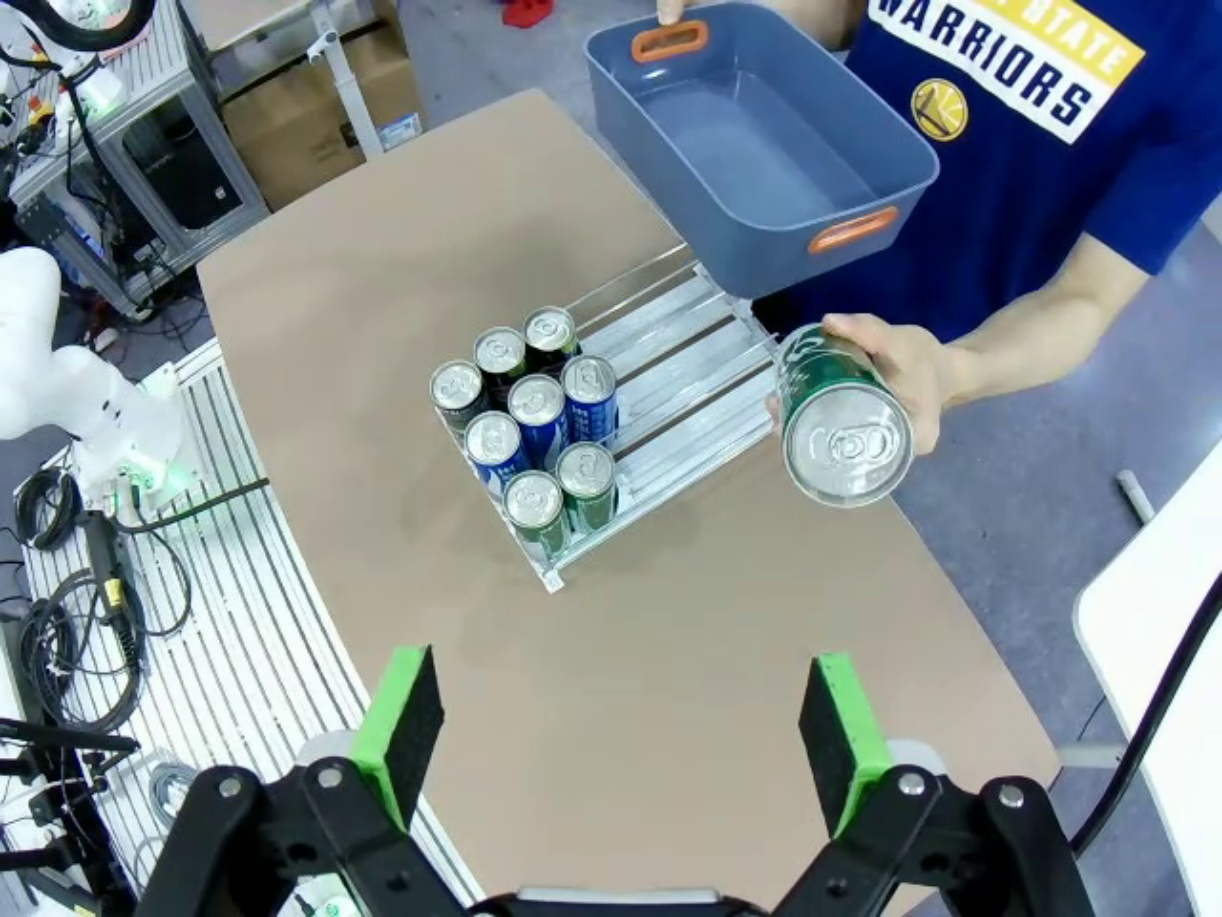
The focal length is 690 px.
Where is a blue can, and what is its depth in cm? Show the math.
Pixel: (587, 377)
Edges: (567, 401), (615, 398)
Apparent span = √((615 - 567)² + (401 - 398)²) = 48 px
True span ≈ 4.4 cm
Depth = focal length × true span / apparent span = 690 × 4.4 / 48 = 63.3 cm
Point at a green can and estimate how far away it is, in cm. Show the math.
Pixel: (587, 467)
Edges: (564, 493), (613, 480)
Apparent span = √((613 - 564)² + (493 - 480)²) = 51 px
True span ≈ 4.5 cm
Depth = focal length × true span / apparent span = 690 × 4.5 / 51 = 60.9 cm
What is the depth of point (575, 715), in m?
0.660
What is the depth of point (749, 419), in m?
0.760
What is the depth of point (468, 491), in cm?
74.1
